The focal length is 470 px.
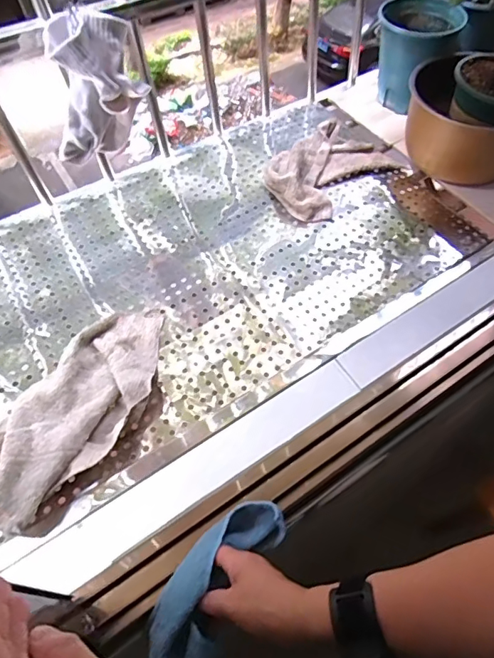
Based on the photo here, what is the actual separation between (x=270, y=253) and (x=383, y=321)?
21.9 centimetres

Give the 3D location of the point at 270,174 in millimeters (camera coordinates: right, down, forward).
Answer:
(44, -270, 804)

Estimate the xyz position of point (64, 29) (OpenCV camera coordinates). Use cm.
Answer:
(-20.8, -34.7, 54.8)

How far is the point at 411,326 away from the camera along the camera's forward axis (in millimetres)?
678

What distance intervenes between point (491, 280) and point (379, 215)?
0.704ft

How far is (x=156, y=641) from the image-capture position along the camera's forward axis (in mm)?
468

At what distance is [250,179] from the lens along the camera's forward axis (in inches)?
34.06

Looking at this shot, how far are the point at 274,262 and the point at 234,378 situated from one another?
214 millimetres

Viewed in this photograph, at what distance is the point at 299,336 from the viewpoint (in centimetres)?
68.3

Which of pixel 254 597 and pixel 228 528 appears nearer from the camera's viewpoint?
pixel 254 597

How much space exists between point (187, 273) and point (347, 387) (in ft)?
1.018

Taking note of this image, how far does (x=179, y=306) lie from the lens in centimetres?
73.2

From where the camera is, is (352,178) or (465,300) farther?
(352,178)

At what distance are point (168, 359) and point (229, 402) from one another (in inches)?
4.35

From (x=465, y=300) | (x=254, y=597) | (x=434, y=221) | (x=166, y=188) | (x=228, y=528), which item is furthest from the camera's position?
(x=166, y=188)

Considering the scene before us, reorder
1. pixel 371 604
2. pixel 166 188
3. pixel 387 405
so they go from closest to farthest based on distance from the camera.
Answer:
pixel 371 604, pixel 387 405, pixel 166 188

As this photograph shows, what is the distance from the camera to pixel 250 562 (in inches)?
17.85

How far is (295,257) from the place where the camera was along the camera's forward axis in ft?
2.507

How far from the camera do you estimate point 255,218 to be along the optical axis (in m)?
0.821

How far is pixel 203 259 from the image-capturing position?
2.529ft

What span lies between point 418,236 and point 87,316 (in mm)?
546

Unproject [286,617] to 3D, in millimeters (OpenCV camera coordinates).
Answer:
(35, 234, 401)

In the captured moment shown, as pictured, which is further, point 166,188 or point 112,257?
point 166,188
